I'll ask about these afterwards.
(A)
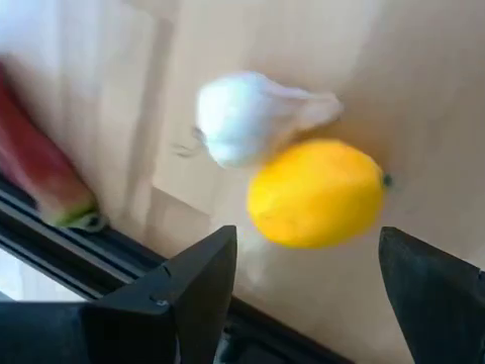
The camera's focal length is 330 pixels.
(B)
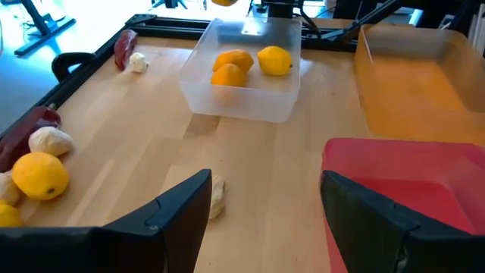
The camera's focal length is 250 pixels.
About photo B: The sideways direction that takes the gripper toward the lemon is left.
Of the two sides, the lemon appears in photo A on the right.
